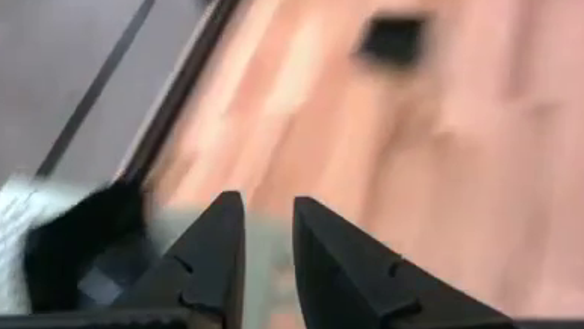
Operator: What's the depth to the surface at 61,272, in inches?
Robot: Around 10.9 inches
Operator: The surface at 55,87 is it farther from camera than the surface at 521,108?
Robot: Yes
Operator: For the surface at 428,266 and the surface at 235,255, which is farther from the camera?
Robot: The surface at 428,266
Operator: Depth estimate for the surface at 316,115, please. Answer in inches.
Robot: Around 19.7 inches
